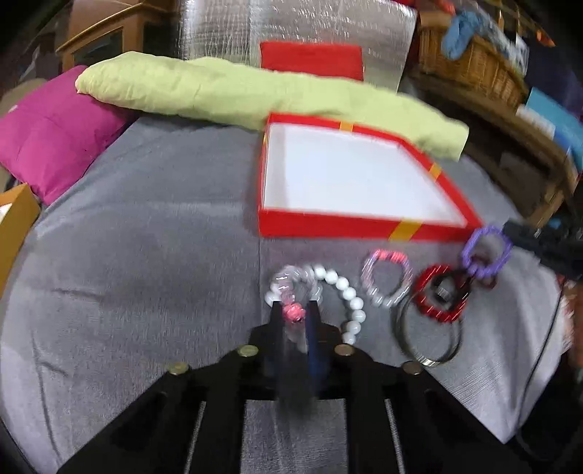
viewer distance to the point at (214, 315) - 138 millimeters
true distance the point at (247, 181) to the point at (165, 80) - 255 millimeters
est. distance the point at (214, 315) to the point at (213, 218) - 96 millimeters
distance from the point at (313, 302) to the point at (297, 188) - 147 millimeters
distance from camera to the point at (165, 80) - 242 millimeters
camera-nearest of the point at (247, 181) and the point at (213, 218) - The point at (213, 218)
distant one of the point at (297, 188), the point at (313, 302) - The point at (297, 188)
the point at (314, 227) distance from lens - 189 millimeters
